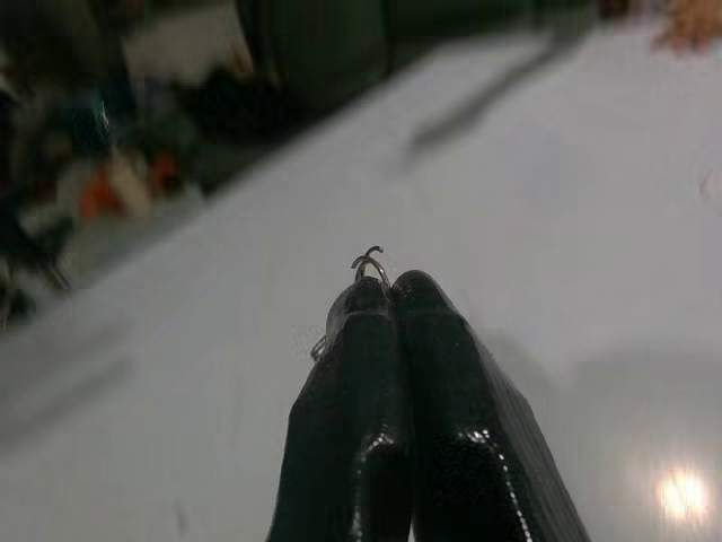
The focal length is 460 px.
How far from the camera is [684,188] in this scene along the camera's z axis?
266mm

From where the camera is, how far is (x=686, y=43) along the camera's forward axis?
0.468m

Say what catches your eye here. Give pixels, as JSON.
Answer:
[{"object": "keys", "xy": [368, 264]}]

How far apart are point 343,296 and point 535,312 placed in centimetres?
15.2

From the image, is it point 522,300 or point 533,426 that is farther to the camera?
point 522,300

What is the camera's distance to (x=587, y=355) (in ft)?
0.606

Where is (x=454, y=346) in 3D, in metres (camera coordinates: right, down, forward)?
(0.014, 0.012, 0.068)

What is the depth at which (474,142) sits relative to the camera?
40.5 cm

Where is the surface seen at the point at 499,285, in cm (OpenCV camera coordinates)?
(7.1, 1.0, 23.5)

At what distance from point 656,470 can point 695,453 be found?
14 mm

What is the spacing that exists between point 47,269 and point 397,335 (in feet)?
3.399

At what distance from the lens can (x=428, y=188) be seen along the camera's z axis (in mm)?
352

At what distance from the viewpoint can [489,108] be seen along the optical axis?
0.469 metres

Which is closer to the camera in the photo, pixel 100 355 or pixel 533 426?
pixel 533 426

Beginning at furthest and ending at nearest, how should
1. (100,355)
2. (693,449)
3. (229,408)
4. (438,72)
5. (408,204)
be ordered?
(438,72) > (408,204) > (100,355) > (229,408) > (693,449)

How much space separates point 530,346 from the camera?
0.196 m

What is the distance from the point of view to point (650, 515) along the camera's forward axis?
0.434 feet

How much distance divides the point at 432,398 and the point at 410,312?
0.020m
